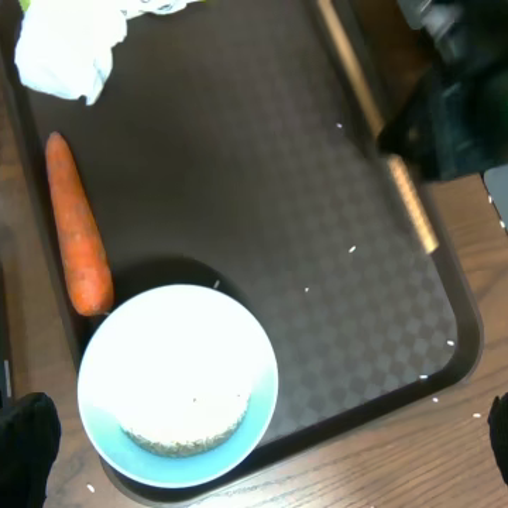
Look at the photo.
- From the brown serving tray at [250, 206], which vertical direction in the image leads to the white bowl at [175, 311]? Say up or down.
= down
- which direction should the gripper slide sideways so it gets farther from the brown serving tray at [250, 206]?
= right
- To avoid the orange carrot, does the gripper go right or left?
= right
